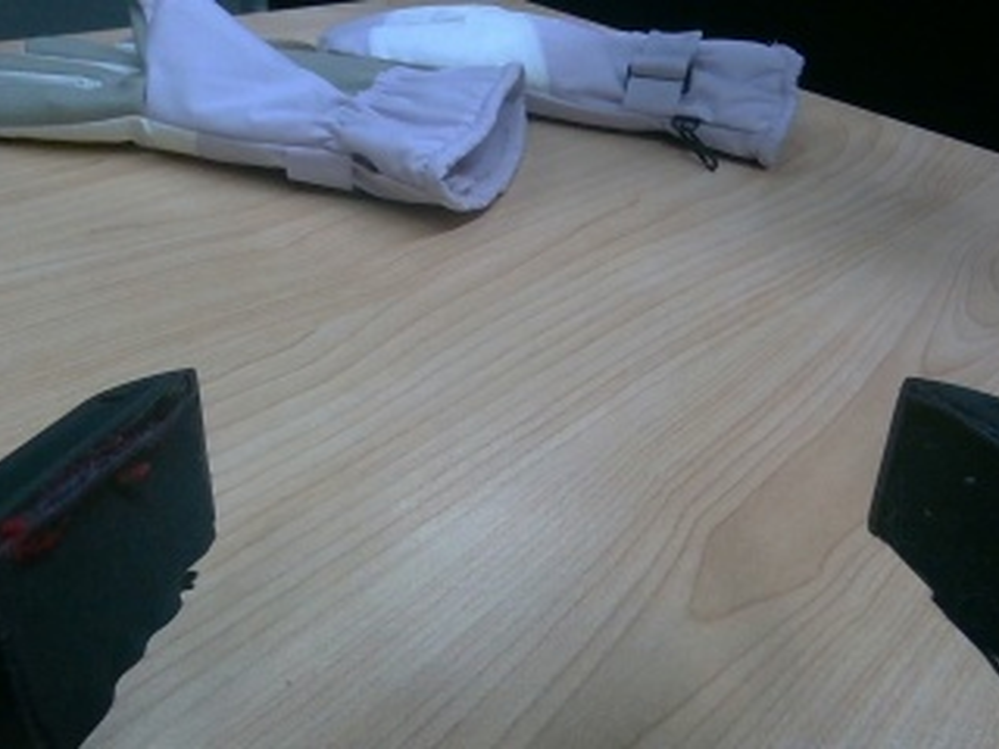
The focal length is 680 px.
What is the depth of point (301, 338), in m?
0.20
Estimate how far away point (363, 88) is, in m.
0.28
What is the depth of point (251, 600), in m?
0.14
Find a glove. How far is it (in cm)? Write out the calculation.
Location: (691, 85)
Edge pixels: (322, 41), (794, 113)
Span in pixels = √((794 - 322)² + (113 - 41)²) = 477 px
Real span ≈ 24.0 cm
Distance from the camera = focal length · real span / span in pixels = 680 · 24.0 / 477 = 34.2 cm
